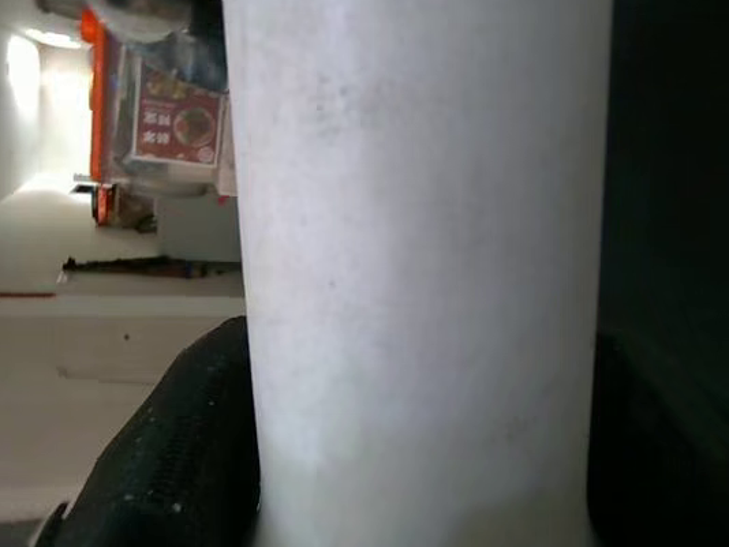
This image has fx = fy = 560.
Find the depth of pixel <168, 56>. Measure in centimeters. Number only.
96.0
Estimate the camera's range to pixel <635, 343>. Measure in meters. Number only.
0.070
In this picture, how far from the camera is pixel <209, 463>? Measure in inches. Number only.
2.4
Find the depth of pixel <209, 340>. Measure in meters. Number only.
0.078
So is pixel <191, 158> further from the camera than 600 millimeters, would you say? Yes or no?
Yes
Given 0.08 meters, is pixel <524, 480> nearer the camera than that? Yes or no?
Yes
